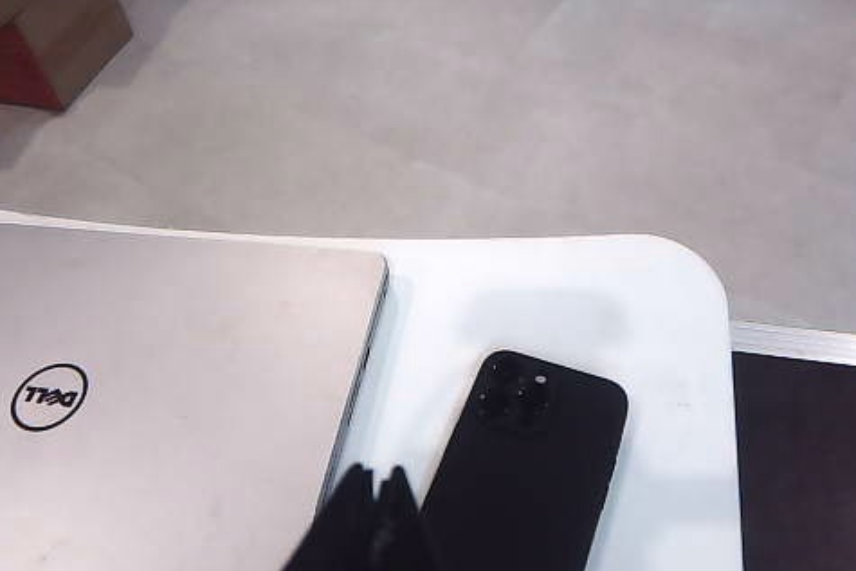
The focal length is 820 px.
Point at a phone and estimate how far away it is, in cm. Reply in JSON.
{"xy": [516, 496], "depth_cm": 39.2}
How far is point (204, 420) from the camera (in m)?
0.423
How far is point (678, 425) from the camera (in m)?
0.420
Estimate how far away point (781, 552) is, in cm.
54.4
